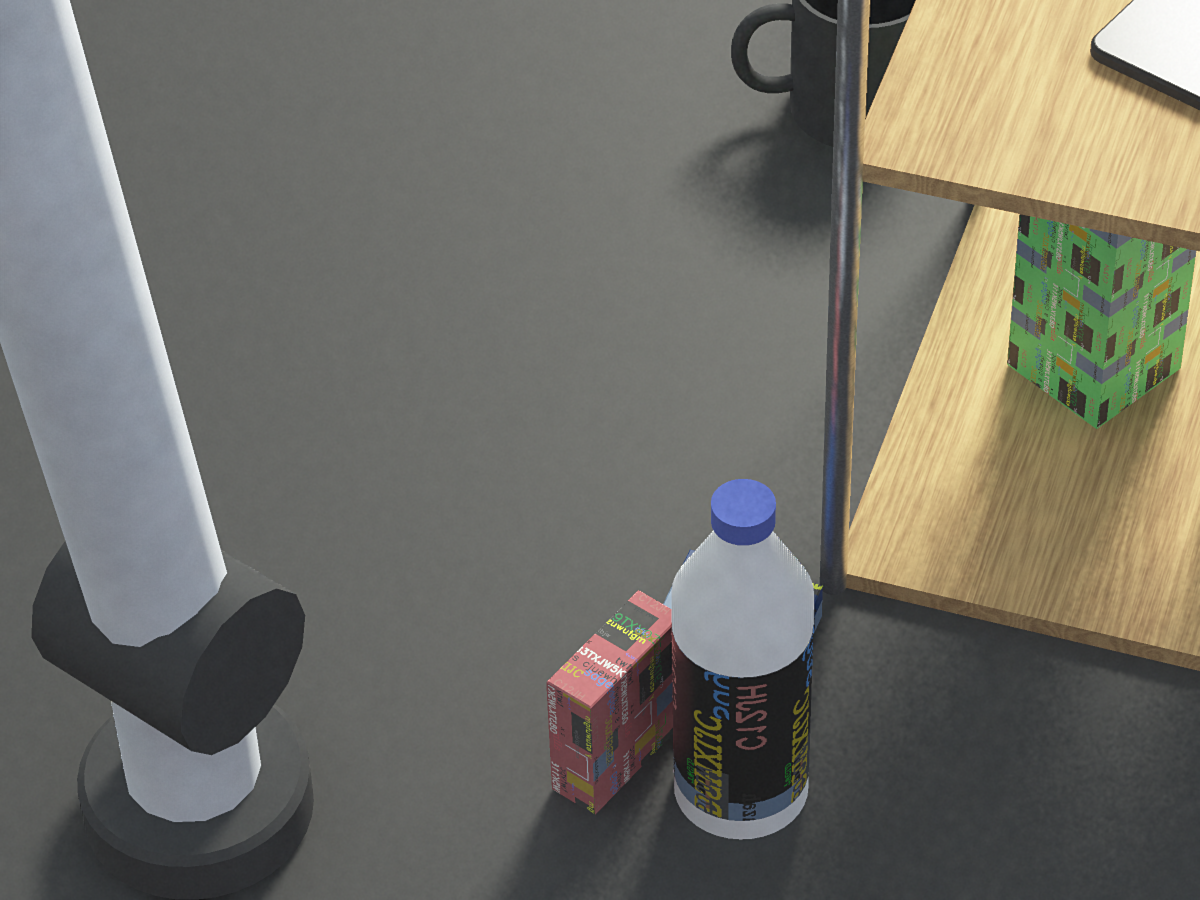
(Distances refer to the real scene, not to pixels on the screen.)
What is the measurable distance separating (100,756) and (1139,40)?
62.0cm

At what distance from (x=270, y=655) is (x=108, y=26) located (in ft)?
2.152

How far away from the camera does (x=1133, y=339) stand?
1970mm

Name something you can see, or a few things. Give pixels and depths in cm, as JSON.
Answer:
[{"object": "bottle", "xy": [742, 671], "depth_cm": 173.4}]

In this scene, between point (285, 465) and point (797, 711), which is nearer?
point (797, 711)

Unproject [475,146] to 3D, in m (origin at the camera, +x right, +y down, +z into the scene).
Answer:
(-0.074, -0.181, 2.184)

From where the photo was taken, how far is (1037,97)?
174.8cm

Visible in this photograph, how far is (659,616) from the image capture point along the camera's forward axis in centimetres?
181.8

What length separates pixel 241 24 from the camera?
7.432ft

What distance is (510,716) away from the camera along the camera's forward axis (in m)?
1.887

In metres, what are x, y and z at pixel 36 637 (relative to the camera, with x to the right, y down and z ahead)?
(-0.267, 0.089, 1.739)

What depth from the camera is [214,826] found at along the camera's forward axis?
179.9 centimetres

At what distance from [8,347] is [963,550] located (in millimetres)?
599

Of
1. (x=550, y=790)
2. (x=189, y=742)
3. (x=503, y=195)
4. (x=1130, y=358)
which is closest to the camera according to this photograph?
(x=189, y=742)

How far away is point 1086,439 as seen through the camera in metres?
1.995

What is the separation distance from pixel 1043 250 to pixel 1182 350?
4.71 inches

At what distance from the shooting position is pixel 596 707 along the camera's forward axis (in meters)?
1.785

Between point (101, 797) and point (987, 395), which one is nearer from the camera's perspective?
point (101, 797)
